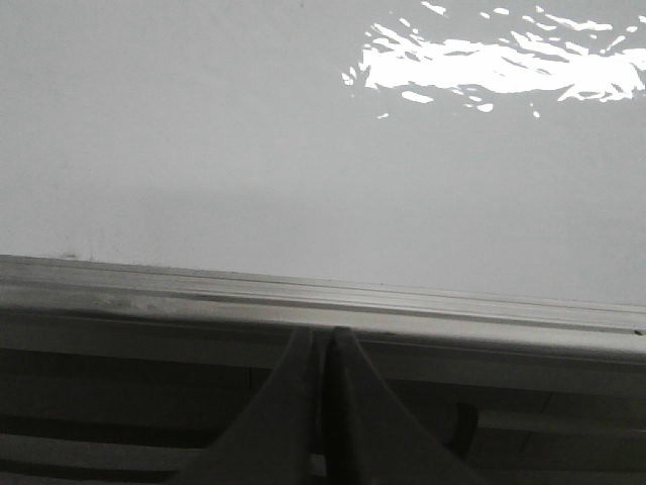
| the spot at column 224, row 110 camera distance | 0.214 meters. |
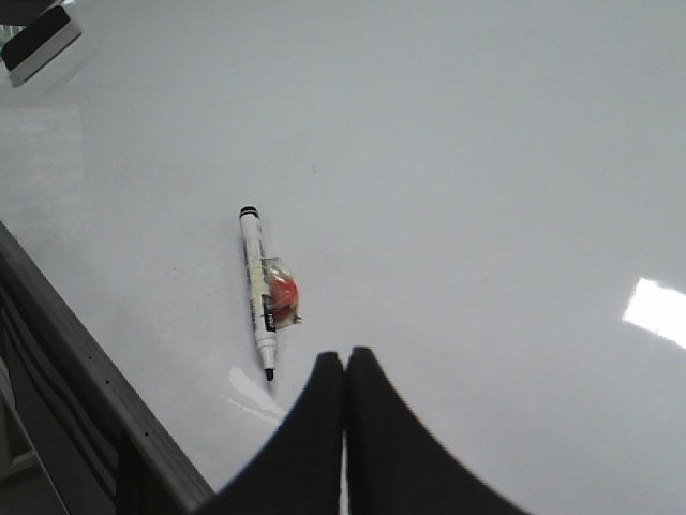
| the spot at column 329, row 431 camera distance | 0.081 meters. |
